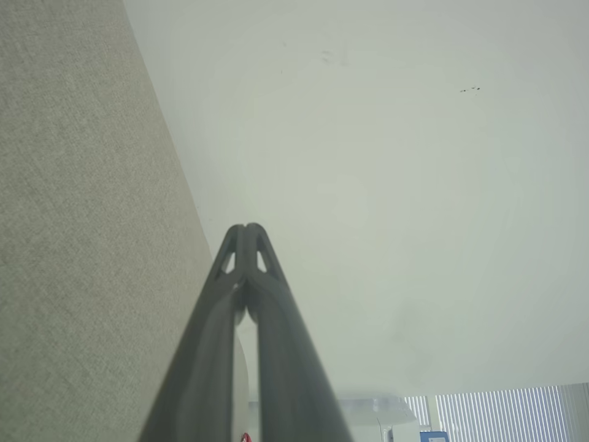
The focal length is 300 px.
Prompt: Estimate how far from the lens the point at x=557, y=380 is. Measure in centimetres.
Response: ~102.2 cm

Prompt: Estimate how far from the lens the point at x=35, y=23 is. Measure in centimetres.
Response: ~16.3 cm

Prompt: Estimate how far from the lens the point at x=374, y=382 is. Measure in centimetres.
Response: ~112.7 cm

Prompt: Estimate how far from the lens the point at x=391, y=171 is. Measure in centimetres.
Response: ~65.7 cm

Prompt: Estimate how far from the lens the point at x=234, y=108 is. Measure in centimetres.
Response: ~54.6 cm

Prompt: Estimate how far from the lens the point at x=69, y=201 is. Measure in centimetres.
Response: ~18.0 cm

